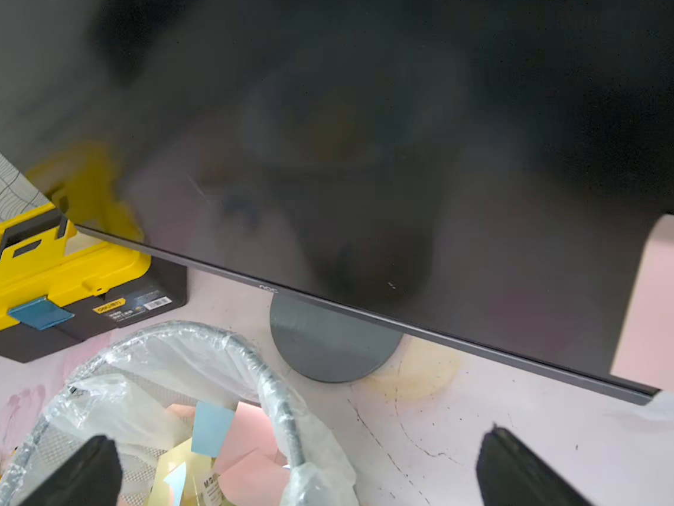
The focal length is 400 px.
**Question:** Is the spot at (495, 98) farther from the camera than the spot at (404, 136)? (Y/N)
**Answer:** N

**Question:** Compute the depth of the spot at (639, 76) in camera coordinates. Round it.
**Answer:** about 14 cm

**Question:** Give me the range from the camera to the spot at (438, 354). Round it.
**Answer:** about 52 cm

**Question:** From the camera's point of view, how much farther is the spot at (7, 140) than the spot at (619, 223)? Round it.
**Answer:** about 17 cm

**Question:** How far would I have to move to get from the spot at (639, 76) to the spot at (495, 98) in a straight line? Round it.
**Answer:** about 4 cm

